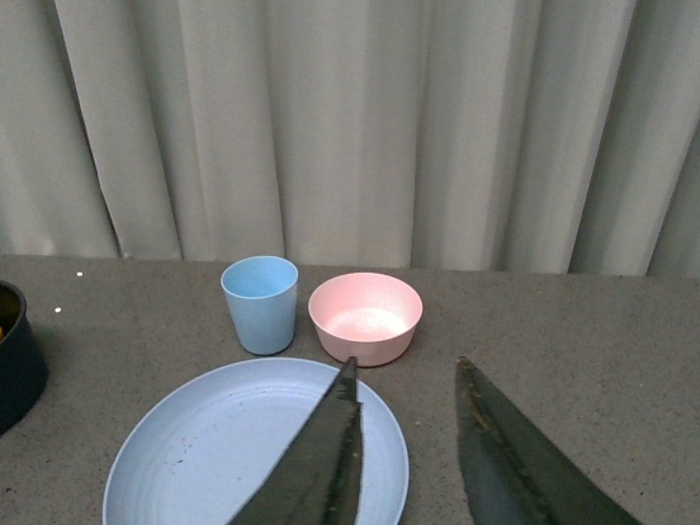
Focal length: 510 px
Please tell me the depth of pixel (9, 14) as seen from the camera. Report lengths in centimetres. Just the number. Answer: 53.4
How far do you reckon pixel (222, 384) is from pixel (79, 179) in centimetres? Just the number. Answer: 36.4
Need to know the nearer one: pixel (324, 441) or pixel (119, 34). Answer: pixel (324, 441)
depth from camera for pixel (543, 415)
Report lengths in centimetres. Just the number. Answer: 46.8
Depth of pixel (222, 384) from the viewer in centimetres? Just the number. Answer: 47.3
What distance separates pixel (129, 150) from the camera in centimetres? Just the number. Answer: 60.5
